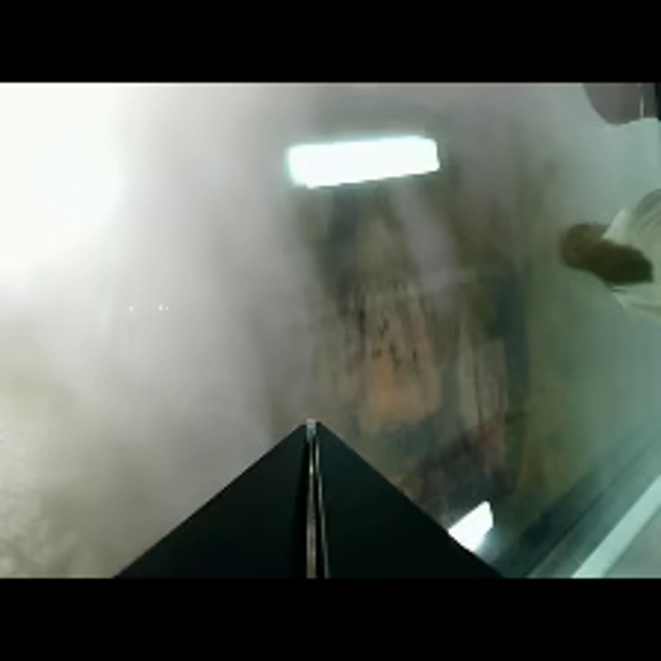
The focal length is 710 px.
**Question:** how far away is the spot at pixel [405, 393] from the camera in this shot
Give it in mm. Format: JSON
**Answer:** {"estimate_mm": 505}

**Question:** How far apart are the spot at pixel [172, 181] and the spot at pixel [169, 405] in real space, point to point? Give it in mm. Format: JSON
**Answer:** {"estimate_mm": 114}

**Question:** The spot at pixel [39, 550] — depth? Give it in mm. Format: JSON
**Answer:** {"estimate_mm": 307}

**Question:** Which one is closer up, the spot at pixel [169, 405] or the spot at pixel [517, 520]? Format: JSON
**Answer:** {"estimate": "spot at pixel [169, 405]"}

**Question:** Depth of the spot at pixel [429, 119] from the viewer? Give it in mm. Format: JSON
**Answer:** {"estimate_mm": 521}

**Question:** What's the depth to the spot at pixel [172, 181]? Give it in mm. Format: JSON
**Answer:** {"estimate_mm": 359}

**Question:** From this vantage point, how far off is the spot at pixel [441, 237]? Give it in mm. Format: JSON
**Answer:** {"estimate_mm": 535}

